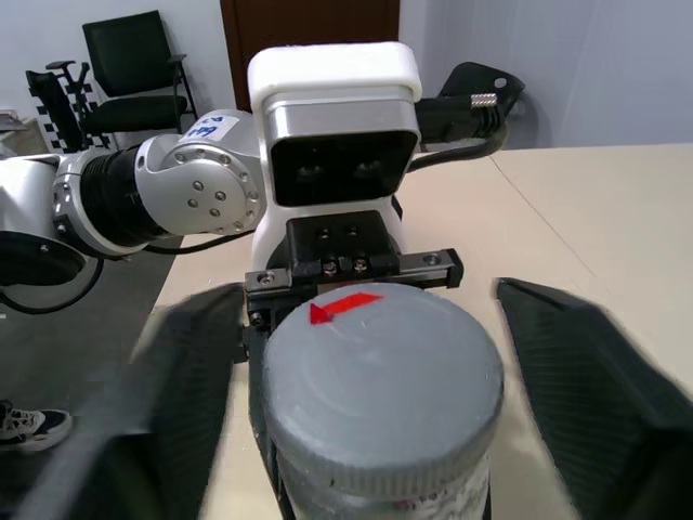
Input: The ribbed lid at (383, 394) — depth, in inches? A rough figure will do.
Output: 3
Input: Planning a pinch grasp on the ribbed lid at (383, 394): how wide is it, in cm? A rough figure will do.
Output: 4
